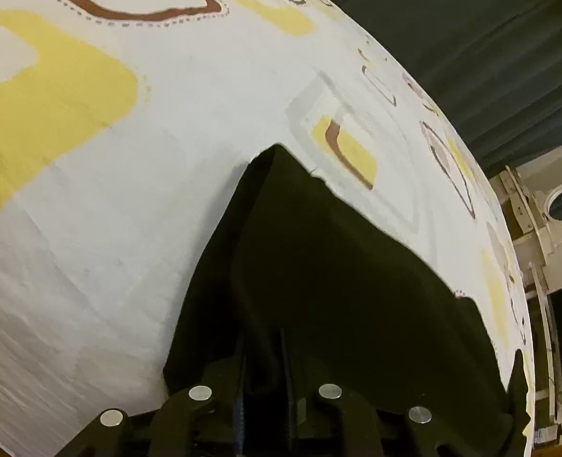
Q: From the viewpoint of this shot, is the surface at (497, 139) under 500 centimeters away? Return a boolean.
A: true
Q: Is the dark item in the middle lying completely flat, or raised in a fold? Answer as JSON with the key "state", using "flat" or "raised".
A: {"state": "raised"}
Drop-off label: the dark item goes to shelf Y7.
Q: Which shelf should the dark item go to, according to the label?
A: Shelf Y7
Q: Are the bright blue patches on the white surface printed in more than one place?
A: The patches are yellow, not blue.
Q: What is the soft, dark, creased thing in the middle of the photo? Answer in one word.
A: Cloth
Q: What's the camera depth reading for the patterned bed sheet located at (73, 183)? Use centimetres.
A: roughly 10.5 centimeters
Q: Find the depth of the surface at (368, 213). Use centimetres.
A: roughly 25.1 centimeters
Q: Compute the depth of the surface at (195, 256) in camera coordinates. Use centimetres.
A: roughly 13.0 centimeters
